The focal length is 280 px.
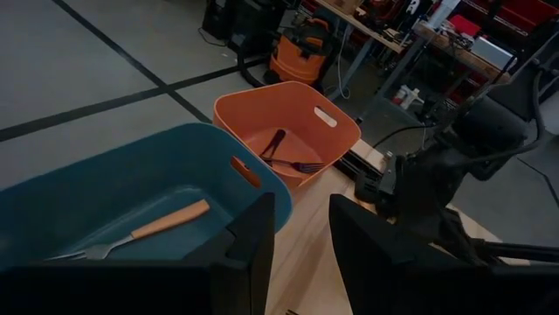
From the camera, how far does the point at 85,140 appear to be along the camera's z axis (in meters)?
1.413

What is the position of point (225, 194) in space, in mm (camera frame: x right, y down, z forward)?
(-84, 51, 426)

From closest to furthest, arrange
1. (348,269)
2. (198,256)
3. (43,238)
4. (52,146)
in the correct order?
(198,256), (348,269), (43,238), (52,146)

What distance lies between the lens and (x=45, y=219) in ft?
0.907

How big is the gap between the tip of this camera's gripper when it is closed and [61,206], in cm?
29.2

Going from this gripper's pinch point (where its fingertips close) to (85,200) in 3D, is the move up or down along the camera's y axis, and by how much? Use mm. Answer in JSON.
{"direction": "down", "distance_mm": 25}

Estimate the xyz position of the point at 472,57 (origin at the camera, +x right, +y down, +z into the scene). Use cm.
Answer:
(134.5, -72.4, 196.5)

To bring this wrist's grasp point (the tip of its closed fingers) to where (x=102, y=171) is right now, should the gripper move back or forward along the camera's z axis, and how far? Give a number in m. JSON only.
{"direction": "forward", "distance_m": 0.193}

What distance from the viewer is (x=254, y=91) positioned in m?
0.504

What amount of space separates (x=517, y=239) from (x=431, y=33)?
1909mm

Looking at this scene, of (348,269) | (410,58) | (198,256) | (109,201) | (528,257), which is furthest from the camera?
(410,58)

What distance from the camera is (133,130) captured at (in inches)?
62.52

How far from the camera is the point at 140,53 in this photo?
2148mm

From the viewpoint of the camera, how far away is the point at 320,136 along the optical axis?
620 millimetres

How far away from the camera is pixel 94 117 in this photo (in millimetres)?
1542

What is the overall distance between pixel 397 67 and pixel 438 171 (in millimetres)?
2169

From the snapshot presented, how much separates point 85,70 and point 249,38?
1.419 metres

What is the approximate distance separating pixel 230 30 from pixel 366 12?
1.317 meters

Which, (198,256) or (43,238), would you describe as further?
(43,238)

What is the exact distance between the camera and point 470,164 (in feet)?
1.117

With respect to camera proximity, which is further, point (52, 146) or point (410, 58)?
point (410, 58)

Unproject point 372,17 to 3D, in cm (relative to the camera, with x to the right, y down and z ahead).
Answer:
(77.0, -120.3, 237.4)

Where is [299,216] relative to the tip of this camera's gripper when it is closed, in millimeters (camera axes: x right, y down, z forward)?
(21, 80, 391)

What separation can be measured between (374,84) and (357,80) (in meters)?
0.293

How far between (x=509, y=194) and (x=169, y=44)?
3.732m

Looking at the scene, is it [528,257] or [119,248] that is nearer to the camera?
[119,248]

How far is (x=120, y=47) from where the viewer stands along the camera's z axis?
6.910ft
